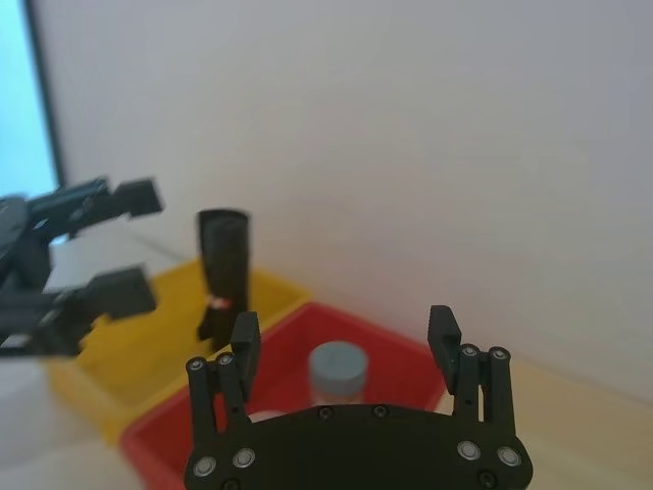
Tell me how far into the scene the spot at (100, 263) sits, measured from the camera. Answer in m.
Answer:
The spot at (100, 263) lies at roughly 0.634 m from the camera.
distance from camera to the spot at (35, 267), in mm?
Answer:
The spot at (35, 267) has a depth from the camera of 167 mm.
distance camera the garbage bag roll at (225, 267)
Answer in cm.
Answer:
The garbage bag roll at (225, 267) appears at a camera distance of 40.8 cm.
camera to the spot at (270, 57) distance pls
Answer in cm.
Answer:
The spot at (270, 57) is at a depth of 44.7 cm.
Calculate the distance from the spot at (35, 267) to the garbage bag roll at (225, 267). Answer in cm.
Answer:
Going straight from the spot at (35, 267) to the garbage bag roll at (225, 267) covers 24.2 cm.
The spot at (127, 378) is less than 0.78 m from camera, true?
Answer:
yes
